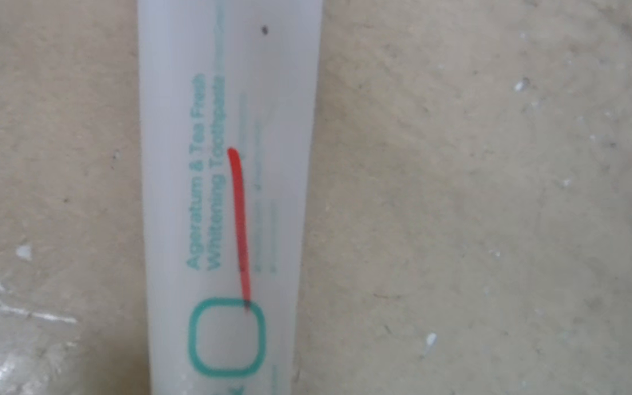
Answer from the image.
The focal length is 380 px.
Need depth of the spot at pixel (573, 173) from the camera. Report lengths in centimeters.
About 14.4cm.

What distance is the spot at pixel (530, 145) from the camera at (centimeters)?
About 13.9cm.

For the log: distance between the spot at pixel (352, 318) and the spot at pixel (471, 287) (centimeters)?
About 3.9cm.

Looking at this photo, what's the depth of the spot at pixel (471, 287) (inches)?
About 5.0in.

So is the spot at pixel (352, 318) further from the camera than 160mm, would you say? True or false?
False.

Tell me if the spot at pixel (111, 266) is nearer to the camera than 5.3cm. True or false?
False.

